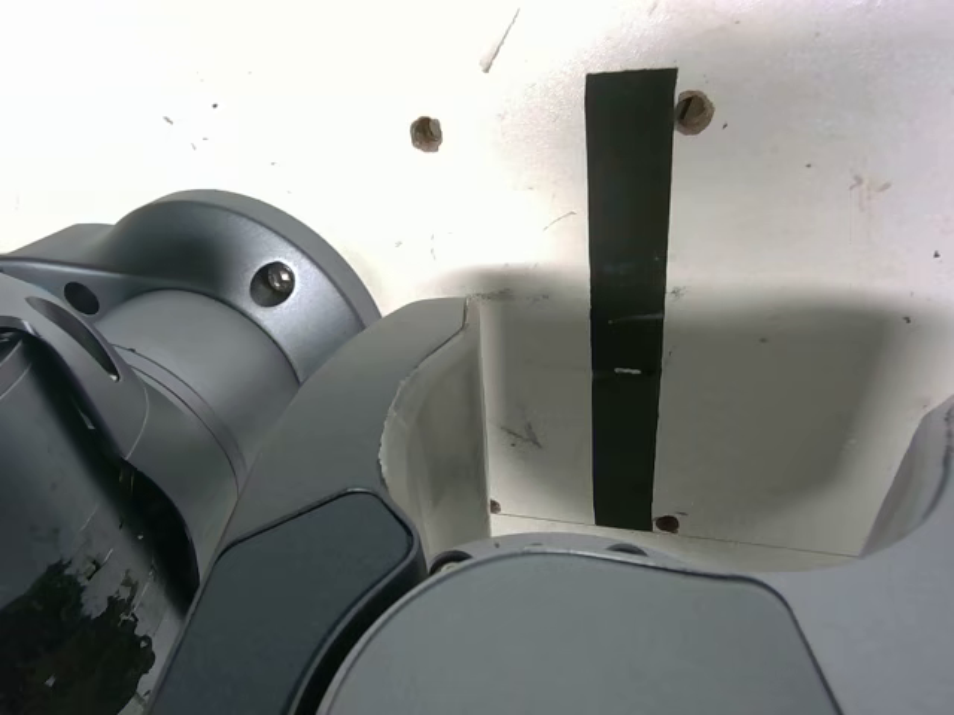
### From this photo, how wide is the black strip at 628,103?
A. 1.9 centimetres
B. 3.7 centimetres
A.

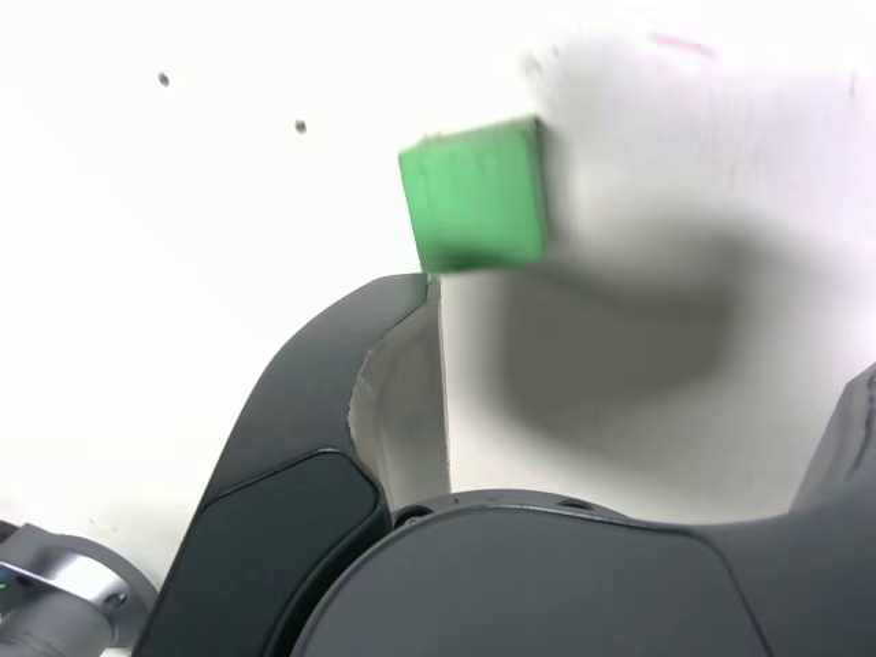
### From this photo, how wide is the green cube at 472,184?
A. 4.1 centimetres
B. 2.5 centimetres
A.

